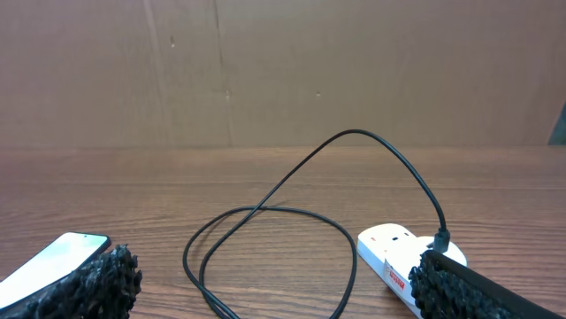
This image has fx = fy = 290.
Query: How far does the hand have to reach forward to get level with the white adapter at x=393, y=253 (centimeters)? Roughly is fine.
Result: Roughly 14 cm.
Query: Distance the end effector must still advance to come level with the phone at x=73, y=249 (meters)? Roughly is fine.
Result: 0.20 m ahead.
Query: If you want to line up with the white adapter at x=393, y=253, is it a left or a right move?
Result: That's right.
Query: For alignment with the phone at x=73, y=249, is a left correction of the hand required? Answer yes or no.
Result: yes
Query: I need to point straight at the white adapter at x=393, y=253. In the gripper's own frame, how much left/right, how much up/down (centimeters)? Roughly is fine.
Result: It's 11 cm to the right and 12 cm down.
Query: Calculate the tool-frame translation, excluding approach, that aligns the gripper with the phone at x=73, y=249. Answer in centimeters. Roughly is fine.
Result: The sideways and vertical offset from the gripper's axis to the phone at x=73, y=249 is 26 cm to the left and 18 cm down.
